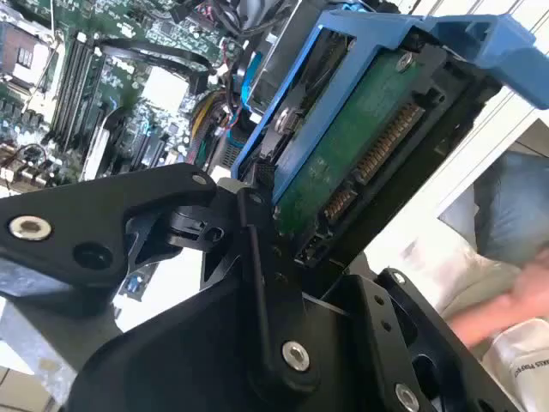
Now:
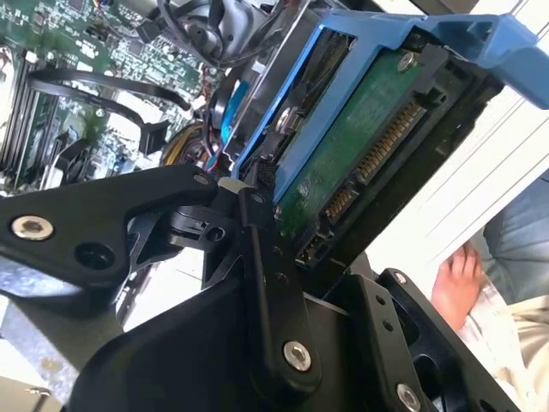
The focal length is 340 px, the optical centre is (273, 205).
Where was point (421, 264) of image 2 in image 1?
[416, 222]
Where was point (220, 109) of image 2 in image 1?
[242, 73]
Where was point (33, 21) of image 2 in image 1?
[83, 7]
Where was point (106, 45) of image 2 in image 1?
[142, 27]
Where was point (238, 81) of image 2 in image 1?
[254, 52]
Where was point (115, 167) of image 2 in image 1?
[148, 133]
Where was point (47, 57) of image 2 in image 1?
[93, 38]
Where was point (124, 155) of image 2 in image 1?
[155, 123]
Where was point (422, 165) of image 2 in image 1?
on the gripper
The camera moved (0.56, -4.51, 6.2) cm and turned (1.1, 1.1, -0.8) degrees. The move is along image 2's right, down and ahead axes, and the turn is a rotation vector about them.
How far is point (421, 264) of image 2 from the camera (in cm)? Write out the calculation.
In image 1: (416, 222)
Lens distortion: small
Corrected for the turn = (416, 222) rotated by (-1.1, -1.1, 0.8) degrees = (408, 230)
Parallax in y = 230 − 264 = -34 px
Pixels from centre = 230 − 205 = 25 px
Depth = (focal length × move down − pixels from centre × move ahead) ÷ parallax = (340 × (-4.51) − 25 × 6.2) ÷ (-34) = (-1533.4 − 155) ÷ (-34) = -1688.4 ÷ (-34) = 49.7 cm
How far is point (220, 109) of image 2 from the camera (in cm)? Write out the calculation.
In image 1: (242, 73)
Lens distortion: small
Corrected for the turn = (242, 73) rotated by (-1.1, -1.1, 0.8) degrees = (237, 80)
Parallax in y = 80 − 109 = -29 px
Pixels from centre = 80 − 205 = -125 px
Depth = (focal length × move down − pixels from centre × move ahead) ÷ parallax = (340 × (-4.51) − (-125) × 6.2) ÷ (-29) = (-1533.4 − (-775)) ÷ (-29) = -758.4 ÷ (-29) = 26.2 cm
